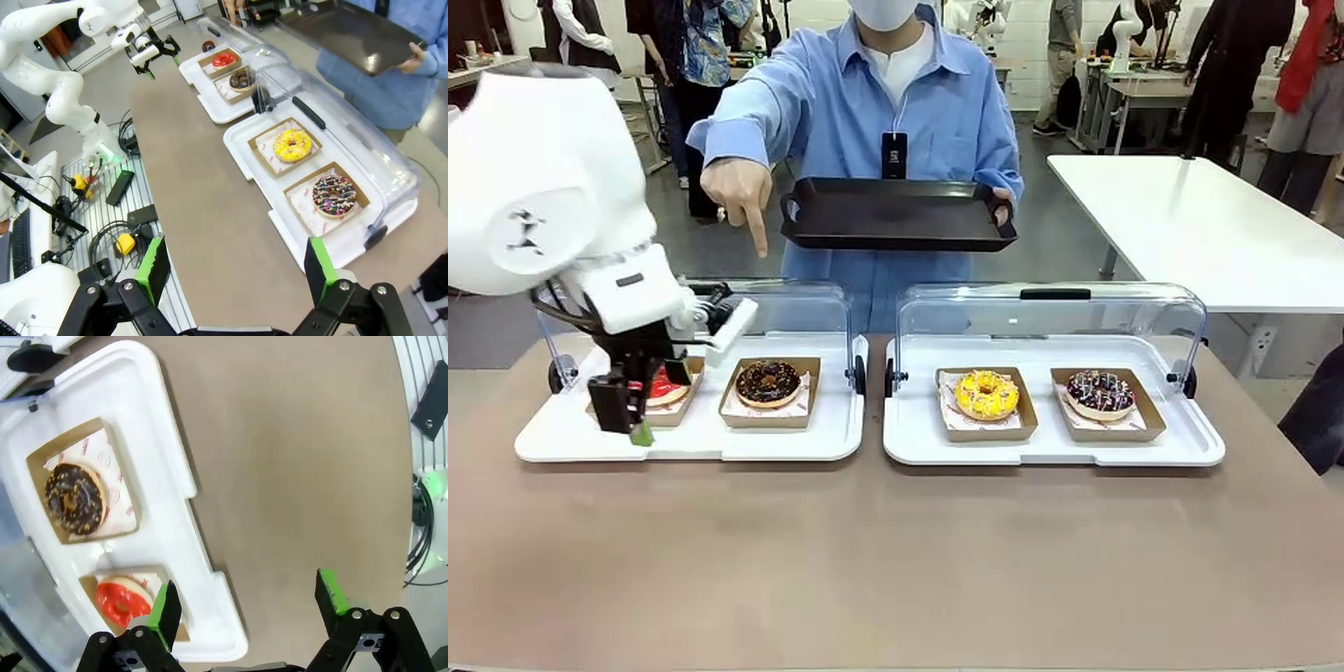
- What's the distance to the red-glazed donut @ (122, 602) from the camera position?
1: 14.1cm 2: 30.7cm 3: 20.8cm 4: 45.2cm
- 2
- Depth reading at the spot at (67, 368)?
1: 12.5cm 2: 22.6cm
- 2
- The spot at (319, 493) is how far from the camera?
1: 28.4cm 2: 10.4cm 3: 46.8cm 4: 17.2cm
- 1
